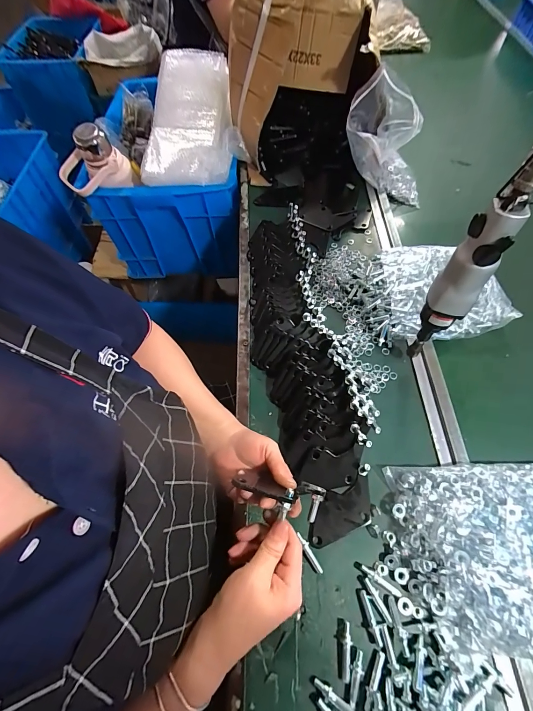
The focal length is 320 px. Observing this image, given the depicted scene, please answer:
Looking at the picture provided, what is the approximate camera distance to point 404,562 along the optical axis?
38.3 cm

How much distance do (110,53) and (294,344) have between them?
6.276ft

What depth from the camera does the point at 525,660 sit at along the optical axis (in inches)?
13.22

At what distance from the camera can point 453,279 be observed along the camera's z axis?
0.35m

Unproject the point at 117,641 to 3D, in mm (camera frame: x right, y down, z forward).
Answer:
(-99, 190, 210)

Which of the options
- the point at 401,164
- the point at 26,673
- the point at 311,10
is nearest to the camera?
the point at 26,673

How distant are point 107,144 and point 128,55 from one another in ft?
4.07

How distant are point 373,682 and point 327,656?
0.05m

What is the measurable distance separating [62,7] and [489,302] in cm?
255.3

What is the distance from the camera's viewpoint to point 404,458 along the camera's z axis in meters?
0.44

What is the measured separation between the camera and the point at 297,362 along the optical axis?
47.7 cm

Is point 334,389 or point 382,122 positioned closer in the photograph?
point 334,389

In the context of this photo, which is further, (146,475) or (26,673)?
(146,475)

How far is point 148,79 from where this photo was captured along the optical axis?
3.105 ft

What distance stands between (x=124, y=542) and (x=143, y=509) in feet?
0.08

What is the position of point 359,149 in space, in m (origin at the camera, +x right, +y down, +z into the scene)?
(0.177, -0.391, 0.599)

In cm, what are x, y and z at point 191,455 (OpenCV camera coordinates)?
(-7.5, 10.1, 31.7)

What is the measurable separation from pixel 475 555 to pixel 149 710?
344 millimetres

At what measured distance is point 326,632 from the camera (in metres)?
0.36

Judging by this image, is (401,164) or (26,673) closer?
(26,673)

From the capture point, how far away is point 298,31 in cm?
57.0

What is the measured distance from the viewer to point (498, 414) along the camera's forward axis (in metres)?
0.48

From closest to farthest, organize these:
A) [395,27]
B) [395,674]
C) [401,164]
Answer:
[395,674] < [401,164] < [395,27]
